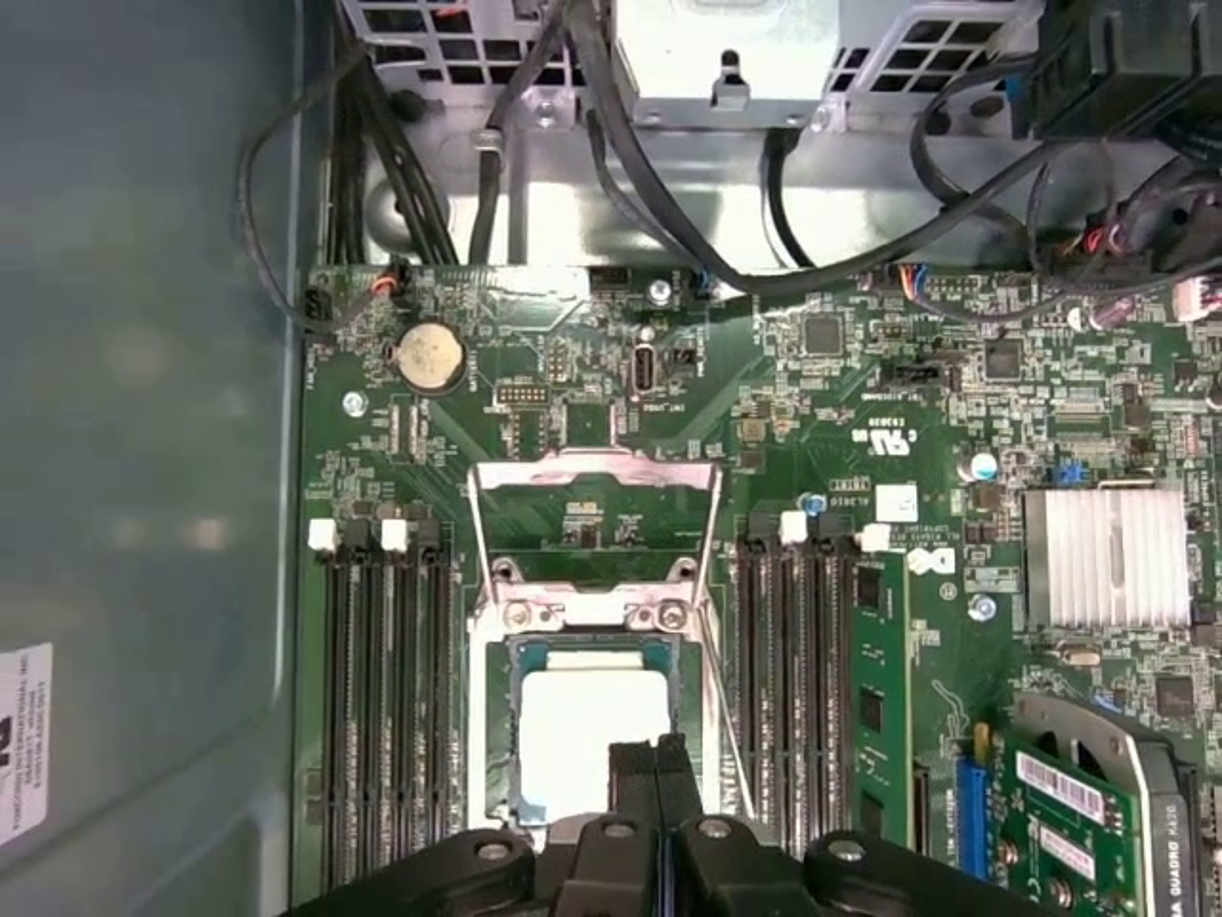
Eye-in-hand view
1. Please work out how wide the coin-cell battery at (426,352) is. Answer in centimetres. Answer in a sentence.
I'd estimate 2.2 centimetres.
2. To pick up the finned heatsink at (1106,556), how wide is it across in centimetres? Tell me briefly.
roughly 4.7 centimetres
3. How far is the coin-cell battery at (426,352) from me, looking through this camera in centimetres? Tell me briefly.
23.0 centimetres or so.
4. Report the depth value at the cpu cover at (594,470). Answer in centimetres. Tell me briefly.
About 23.2 centimetres from the camera.
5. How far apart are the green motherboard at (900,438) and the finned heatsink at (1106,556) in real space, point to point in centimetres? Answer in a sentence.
They're about 7.0 centimetres apart.
